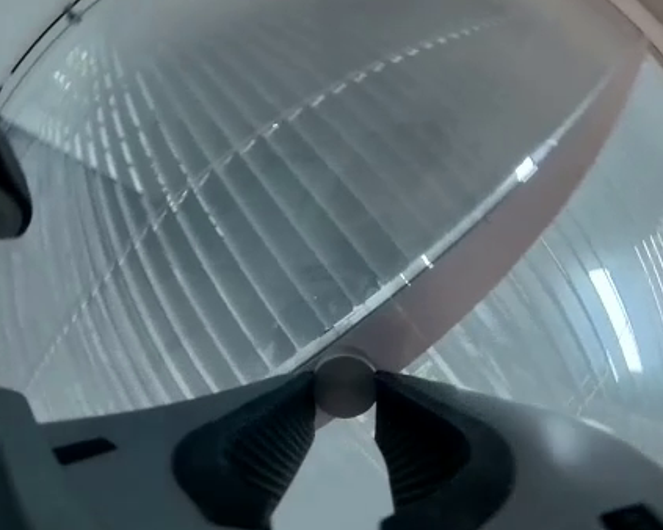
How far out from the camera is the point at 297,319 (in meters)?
0.149

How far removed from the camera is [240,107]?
0.178 metres

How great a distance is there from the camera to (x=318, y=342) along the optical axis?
0.145 metres

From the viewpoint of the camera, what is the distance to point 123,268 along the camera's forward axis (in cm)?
16.8

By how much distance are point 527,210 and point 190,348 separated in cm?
24.6

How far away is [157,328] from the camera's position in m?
0.158

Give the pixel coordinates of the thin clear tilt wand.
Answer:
(428,267)

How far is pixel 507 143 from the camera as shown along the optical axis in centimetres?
15.2

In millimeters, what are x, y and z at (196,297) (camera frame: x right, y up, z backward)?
(-97, -23, -158)

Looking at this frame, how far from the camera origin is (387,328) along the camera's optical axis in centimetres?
11.7

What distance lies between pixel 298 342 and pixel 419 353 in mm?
74

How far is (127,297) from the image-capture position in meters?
0.164

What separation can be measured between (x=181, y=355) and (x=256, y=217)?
0.116m

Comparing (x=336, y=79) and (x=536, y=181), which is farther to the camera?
(x=336, y=79)

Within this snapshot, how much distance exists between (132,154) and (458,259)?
0.978ft

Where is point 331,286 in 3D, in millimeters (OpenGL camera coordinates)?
(0, -14, -150)
